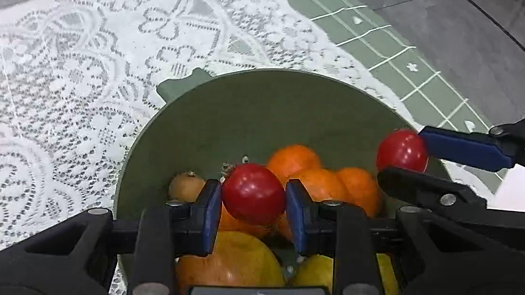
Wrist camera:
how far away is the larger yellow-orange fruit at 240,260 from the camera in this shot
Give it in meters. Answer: 0.172 m
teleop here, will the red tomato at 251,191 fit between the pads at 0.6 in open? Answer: nope
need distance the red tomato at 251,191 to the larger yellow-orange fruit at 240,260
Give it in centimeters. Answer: 5.4 cm
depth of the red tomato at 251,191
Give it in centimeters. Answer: 14.4 cm
